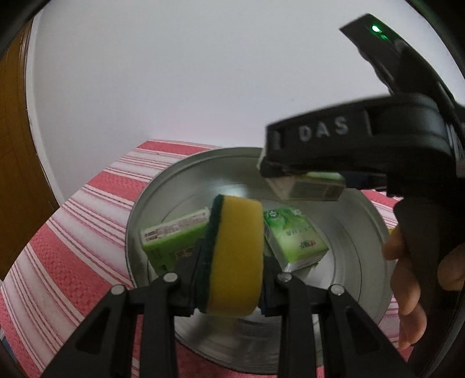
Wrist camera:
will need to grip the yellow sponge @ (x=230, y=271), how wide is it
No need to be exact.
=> about 3 centimeters
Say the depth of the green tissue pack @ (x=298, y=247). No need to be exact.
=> about 17 centimeters
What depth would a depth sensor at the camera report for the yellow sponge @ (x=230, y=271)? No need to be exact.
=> about 8 centimeters
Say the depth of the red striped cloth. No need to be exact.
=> about 16 centimeters
